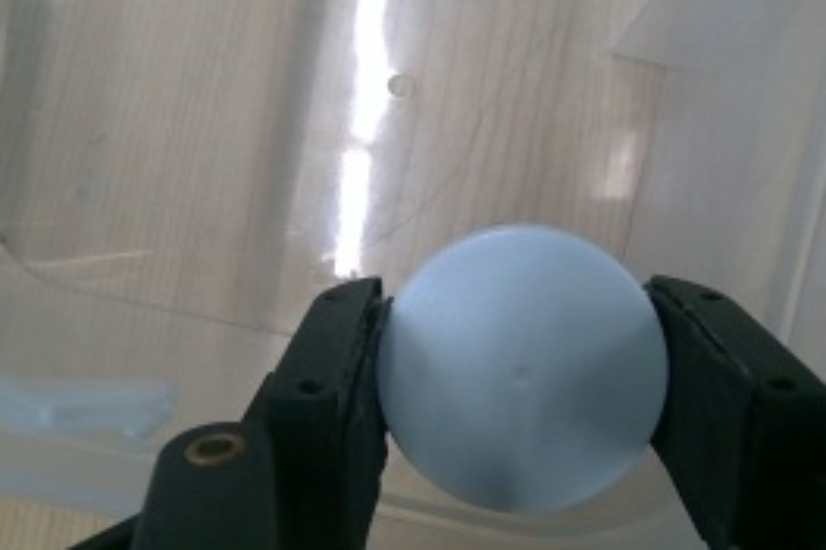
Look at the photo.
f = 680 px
The white ball has a width of four centimetres.
Relative to the camera, the white ball sits at a depth of nine centimetres.
